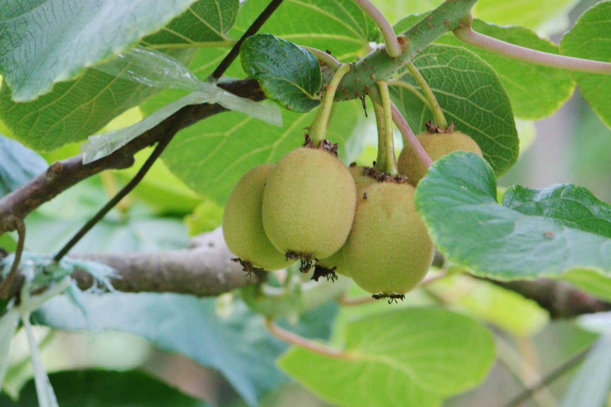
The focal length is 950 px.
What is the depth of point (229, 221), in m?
0.512
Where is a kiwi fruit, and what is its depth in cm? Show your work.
Position in the image: (387, 241)
Opposite edges: (387, 294), (389, 182)
Size in pixels = sqrt((389 - 387)**2 + (294 - 182)**2) = 112 px
True size ~ 5.8 cm
Distance from the camera = focal length * true size / size in pixels = 950 * 5.8 / 112 = 49.2 cm
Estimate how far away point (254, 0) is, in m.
0.618
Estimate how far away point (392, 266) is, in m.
0.483
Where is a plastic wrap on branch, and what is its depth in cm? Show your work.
Position in the image: (165, 77)
Opposite edges: (80, 147), (275, 105)
Size in pixels = sqrt((275 - 80)**2 + (147 - 105)**2) = 199 px
True size ~ 11.3 cm
Distance from the camera = focal length * true size / size in pixels = 950 * 11.3 / 199 = 53.9 cm
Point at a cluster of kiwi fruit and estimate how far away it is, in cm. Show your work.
Position in the image: (338, 216)
Opposite edges: (222, 223), (481, 153)
Size in pixels = sqrt((481 - 222)**2 + (223 - 153)**2) = 268 px
True size ~ 13.8 cm
Distance from the camera = focal length * true size / size in pixels = 950 * 13.8 / 268 = 48.9 cm
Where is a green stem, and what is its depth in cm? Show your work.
Position in the image: (387, 128)
Opposite edges: (384, 80), (392, 174)
Size in pixels = sqrt((392 - 384)**2 + (174 - 80)**2) = 94 px
True size ~ 5.1 cm
Distance from the camera = focal length * true size / size in pixels = 950 * 5.1 / 94 = 51.5 cm
